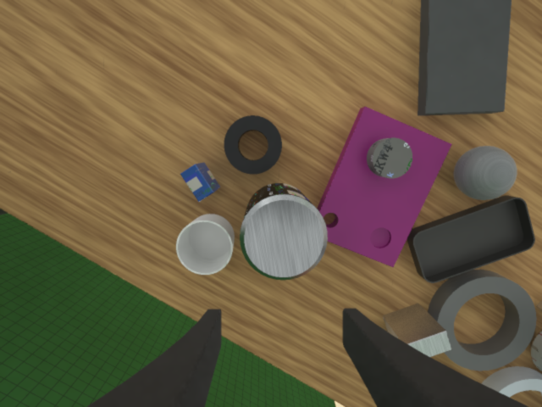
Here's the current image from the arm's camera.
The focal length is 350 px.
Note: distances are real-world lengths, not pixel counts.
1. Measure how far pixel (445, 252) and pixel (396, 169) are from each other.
~131 mm
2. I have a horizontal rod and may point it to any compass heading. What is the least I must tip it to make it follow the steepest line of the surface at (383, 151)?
~0°
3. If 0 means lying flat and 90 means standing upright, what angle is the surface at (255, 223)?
~0°
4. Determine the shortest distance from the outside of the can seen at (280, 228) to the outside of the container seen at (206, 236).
~15 mm
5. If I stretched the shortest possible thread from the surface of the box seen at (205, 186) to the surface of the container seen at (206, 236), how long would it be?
~20 mm
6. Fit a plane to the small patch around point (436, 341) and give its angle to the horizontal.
~0°
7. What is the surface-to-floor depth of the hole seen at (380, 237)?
~5 mm
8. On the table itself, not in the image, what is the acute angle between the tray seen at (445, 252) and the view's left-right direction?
~20°
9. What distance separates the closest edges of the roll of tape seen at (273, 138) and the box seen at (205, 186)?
~25 mm
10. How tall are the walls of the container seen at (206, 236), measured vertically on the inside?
~44 mm
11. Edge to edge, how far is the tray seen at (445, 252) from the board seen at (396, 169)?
~7 mm
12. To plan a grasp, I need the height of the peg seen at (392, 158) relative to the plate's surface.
~21 mm
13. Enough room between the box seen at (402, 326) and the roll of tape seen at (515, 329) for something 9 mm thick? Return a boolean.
false
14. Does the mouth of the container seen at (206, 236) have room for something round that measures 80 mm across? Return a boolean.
false
